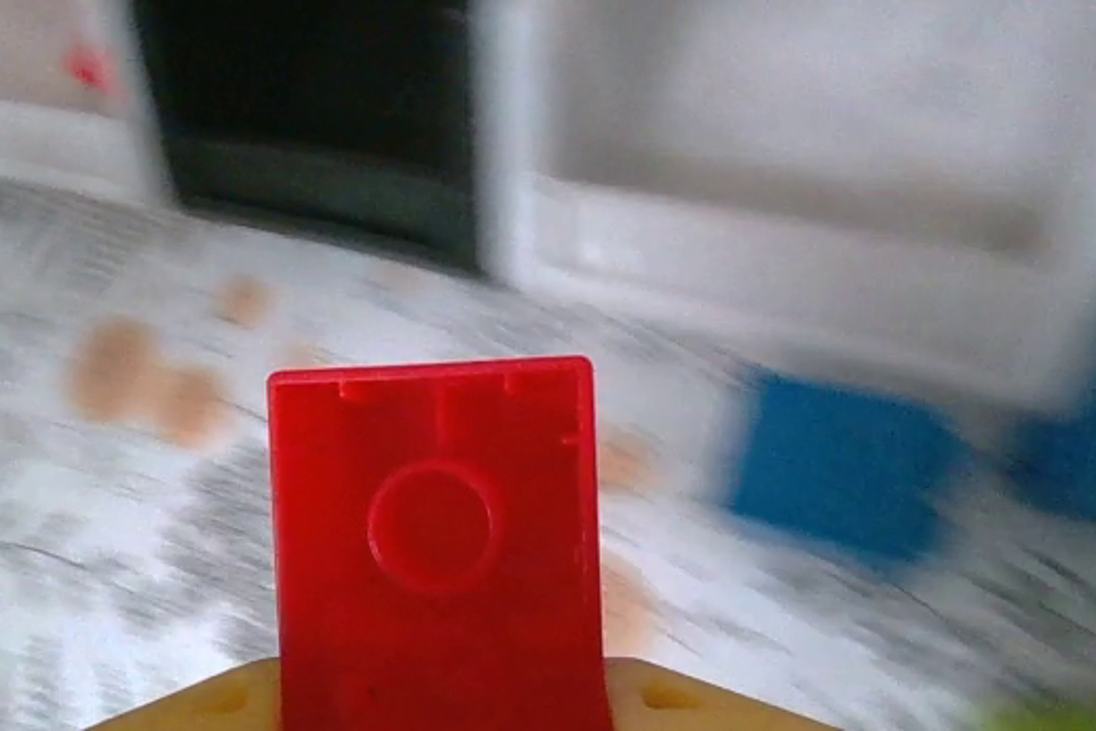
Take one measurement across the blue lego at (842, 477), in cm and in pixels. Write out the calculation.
True span ≈ 3.1 cm
Opposite edges: (827, 542), (864, 393)
Span in pixels = √((864 − 827)² + (542 − 393)²) = 154 px
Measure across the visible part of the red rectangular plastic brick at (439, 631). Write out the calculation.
True span ≈ 3.0 cm
Opposite edges: (281, 638), (597, 626)
Span in pixels = √((597 − 281)² + (638 − 626)²) = 316 px
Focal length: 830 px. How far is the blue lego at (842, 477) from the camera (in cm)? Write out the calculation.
Depth = focal length × true span / span in pixels = 830 × 3.1 / 154 = 16.7 cm
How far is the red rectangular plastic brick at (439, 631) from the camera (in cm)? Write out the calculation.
Depth = focal length × true span / span in pixels = 830 × 3.0 / 316 = 7.9 cm
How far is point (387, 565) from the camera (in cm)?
7.9
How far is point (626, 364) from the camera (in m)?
0.220
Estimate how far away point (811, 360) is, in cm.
17.7
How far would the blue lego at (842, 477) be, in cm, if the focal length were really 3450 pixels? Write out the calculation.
Depth = focal length × true span / span in pixels = 3450 × 3.1 / 154 = 69.4 cm
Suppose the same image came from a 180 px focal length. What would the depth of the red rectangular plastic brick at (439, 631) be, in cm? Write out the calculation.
Depth = focal length × true span / span in pixels = 180 × 3.0 / 316 = 1.7 cm
